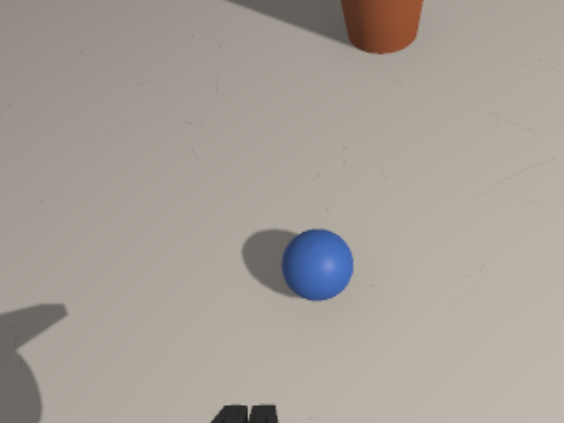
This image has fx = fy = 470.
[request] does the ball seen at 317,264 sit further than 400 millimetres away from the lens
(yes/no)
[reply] no
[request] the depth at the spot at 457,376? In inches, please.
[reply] The depth is 9 inches.
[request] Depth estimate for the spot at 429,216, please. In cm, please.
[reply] Approximately 29 centimetres.
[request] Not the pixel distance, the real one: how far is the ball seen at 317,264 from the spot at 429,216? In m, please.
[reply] Approximately 0.09 metres.
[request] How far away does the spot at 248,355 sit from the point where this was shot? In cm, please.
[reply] Its depth is about 26 centimetres.
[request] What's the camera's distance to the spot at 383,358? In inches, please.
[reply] Roughly 10 inches from the viewpoint.
